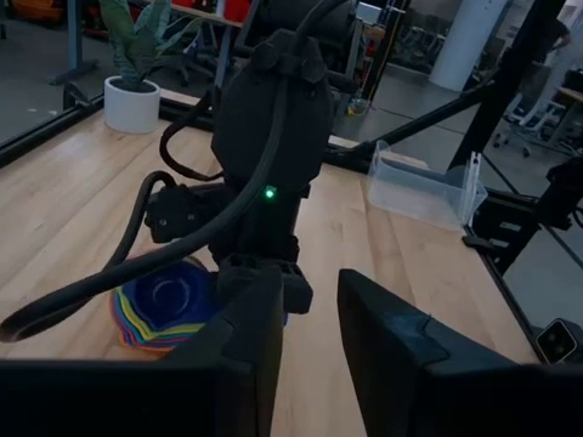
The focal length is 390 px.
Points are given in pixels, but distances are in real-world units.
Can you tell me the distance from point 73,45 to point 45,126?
287.4cm

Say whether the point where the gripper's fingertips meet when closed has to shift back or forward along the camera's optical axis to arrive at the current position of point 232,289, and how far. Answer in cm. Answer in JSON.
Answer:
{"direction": "forward", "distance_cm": 11.7}

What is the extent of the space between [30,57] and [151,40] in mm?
3203

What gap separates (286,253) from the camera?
0.29 metres

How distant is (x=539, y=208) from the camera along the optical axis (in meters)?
0.85

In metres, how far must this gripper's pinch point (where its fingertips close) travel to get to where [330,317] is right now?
0.35

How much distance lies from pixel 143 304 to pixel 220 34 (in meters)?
3.55

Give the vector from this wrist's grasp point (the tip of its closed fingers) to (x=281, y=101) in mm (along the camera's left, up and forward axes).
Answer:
(13, 78, 87)

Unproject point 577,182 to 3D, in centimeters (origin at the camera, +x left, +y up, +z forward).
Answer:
(-57.1, 7.1, 79.3)

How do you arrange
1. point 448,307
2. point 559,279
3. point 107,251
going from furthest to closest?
point 559,279 → point 448,307 → point 107,251

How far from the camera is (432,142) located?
3.08 m

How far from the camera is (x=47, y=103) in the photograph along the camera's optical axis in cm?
246.8

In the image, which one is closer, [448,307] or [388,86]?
[448,307]

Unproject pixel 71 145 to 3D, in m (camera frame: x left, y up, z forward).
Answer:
(0.347, 0.116, 0.607)

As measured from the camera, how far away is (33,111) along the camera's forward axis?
7.682 feet

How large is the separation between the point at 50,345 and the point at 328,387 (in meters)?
0.25

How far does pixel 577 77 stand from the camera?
14.717ft

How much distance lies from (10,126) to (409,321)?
2640 mm

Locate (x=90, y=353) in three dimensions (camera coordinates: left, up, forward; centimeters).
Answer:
(17.2, -11.6, 32.8)

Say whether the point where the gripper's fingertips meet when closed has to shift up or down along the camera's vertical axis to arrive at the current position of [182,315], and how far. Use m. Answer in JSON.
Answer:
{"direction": "down", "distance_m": 0.054}

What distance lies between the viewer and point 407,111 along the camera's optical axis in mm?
4145

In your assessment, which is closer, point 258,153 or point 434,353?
point 434,353

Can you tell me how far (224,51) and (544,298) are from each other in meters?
2.71

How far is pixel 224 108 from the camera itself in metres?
0.20

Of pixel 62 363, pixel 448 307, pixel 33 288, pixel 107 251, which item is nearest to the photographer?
pixel 62 363

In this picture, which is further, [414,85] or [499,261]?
[414,85]

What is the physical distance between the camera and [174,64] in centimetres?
353.3
